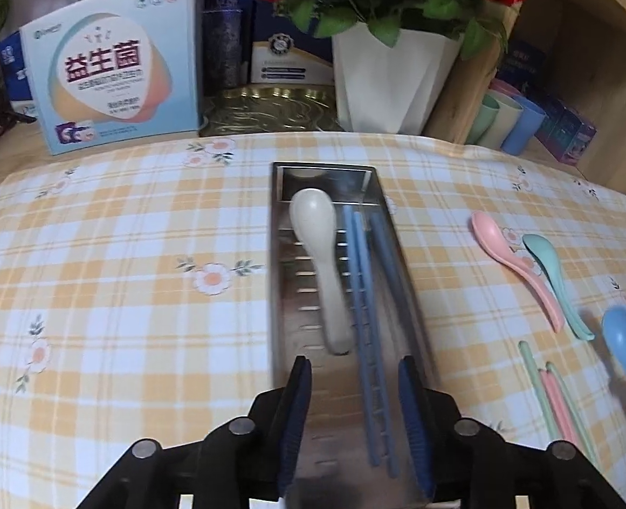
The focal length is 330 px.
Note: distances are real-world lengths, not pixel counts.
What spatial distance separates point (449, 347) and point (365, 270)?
0.301 feet

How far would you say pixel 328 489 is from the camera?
0.533 ft

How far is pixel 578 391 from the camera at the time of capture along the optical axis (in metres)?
0.21

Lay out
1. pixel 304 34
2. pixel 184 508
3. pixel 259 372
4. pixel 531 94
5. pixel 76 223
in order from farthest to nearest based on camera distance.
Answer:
pixel 531 94 > pixel 304 34 > pixel 76 223 > pixel 259 372 > pixel 184 508

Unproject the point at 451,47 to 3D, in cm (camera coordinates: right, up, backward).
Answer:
(15.5, 25.3, -31.7)

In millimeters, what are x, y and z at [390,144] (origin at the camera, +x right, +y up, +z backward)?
(95, 143, -401)

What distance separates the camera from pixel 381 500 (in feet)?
0.52

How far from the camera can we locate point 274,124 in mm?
474

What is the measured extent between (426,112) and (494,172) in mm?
124

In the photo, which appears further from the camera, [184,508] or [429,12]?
[429,12]

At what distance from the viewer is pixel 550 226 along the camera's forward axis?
35.8 cm

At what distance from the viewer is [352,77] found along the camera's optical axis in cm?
37.3

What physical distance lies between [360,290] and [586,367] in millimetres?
237

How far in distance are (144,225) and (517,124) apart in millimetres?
583

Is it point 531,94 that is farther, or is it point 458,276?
point 531,94

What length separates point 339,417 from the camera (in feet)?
0.64

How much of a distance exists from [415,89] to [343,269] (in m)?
0.25

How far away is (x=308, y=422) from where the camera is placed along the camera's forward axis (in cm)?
19.1

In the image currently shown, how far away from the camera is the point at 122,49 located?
0.33 m

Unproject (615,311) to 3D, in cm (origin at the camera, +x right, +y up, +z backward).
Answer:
(27.9, -4.8, -20.9)

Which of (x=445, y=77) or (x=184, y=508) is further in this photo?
(x=445, y=77)

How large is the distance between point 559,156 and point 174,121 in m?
0.75

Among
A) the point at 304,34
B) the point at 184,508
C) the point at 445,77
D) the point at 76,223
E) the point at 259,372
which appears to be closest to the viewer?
the point at 184,508
